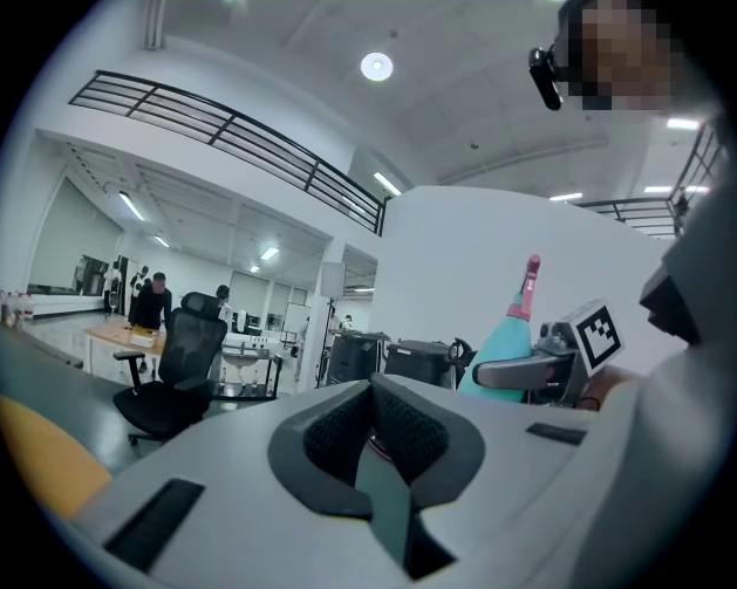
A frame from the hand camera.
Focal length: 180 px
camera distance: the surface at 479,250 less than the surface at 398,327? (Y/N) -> Y.
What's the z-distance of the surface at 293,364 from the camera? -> It's roughly 3.75 metres from the lens.
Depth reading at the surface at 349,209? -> Looks like 2.74 metres.
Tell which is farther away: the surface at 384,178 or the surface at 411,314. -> The surface at 384,178 is farther.
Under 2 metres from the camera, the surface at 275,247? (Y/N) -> N.
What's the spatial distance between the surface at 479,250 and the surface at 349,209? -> Roughly 2.06 metres.
